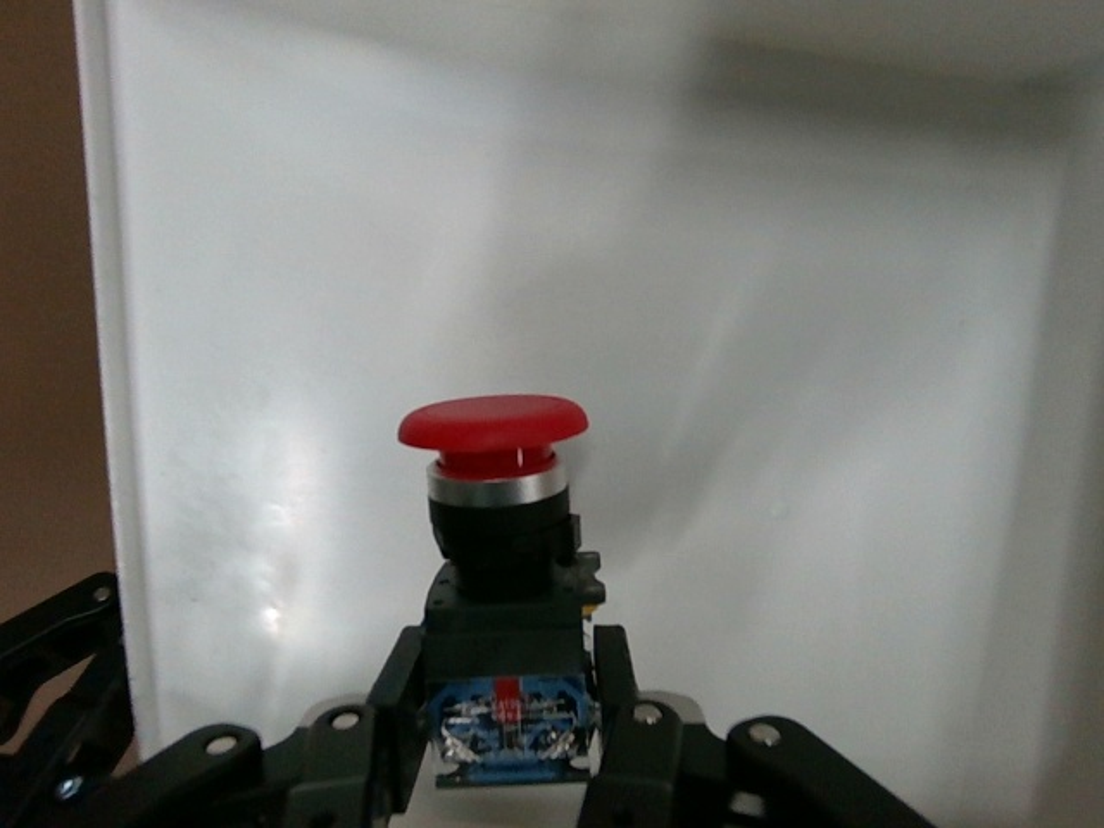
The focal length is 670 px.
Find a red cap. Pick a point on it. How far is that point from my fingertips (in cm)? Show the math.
Where the fingertips would meet: at (512, 659), depth ≈ 16.4 cm
Red cap: at (489, 439), depth ≈ 13.1 cm
Forward = object depth − fingertip depth = 13.1 − 16.4 = -3.3 cm
Right of the fingertips ≈ -0.2 cm
Down from the fingertips ≈ -5.5 cm
Total distance = √(forward² + right² + down²) = √((-3.3)² + (-0.2)² + (-5.5)²) = 6.4 cm
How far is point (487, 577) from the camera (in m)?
0.139
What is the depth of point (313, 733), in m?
0.113
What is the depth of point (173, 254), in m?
0.257
